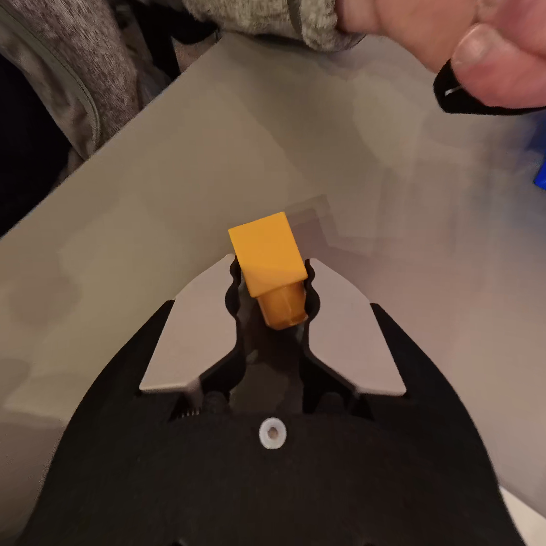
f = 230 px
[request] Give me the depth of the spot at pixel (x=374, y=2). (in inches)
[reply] Estimated at 4.6 in.
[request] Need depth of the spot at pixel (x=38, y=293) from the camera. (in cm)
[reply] It's about 15.5 cm away.
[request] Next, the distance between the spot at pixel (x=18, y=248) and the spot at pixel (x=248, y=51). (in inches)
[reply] It comes to 9.7 in.
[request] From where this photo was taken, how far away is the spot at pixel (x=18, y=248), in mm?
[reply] Roughly 164 mm.
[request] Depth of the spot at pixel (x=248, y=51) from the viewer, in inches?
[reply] Maybe 8.1 in.
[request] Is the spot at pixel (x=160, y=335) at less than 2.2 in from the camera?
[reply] no
